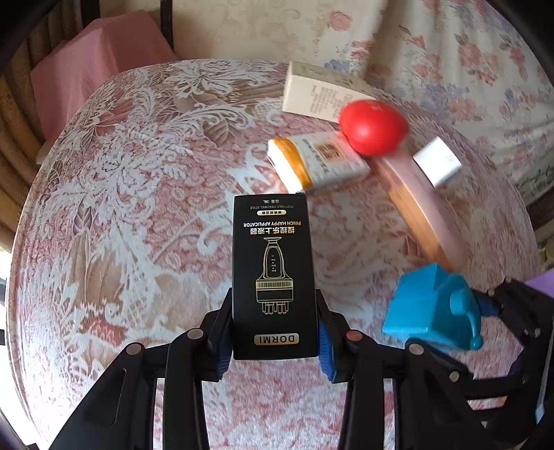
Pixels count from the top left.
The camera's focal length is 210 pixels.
Are the camera and point <241, 356> less than 40 millimetres apart? Return a boolean. Answer: False
Are the camera and point <273, 253> less than 220 millimetres apart? Return a boolean. Answer: True
Are the camera and point <157, 195> less than 70 millimetres apart? Return a boolean. Answer: False
Are the camera and point <304, 156> less than 100 millimetres apart? Return a boolean. Answer: False
Are the camera and point <279, 411> less than 200 millimetres apart? Return a boolean. Answer: True
Are the camera and point <213, 75> less than 110 millimetres apart? Return a boolean. Answer: False
